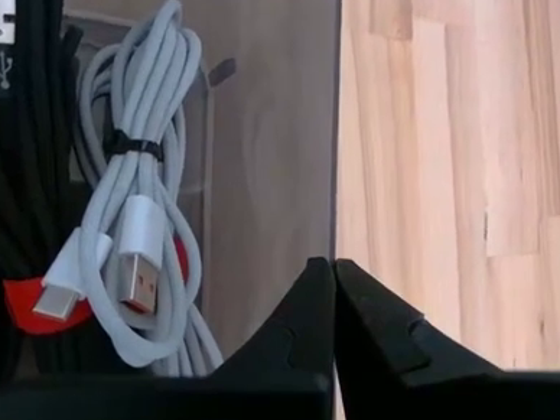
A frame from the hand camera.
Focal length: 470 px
how about the surface at x=484, y=189, is it farther than 100 millimeters from the camera
Write 1 for yes and 0 for no.
1
Of the surface at x=494, y=238 and the surface at x=72, y=59, which has the smaller depth?
The surface at x=72, y=59
Answer this for the image: the surface at x=179, y=321 closer to the camera than the surface at x=429, y=362? Write 1 for yes and 0 for no.
0
How far off is the surface at x=7, y=134 from whoever took this picture, in mm?
Approximately 125 millimeters
Find the distance between the surface at x=104, y=120 and the camera. I need it in mm.
Approximately 151 millimeters
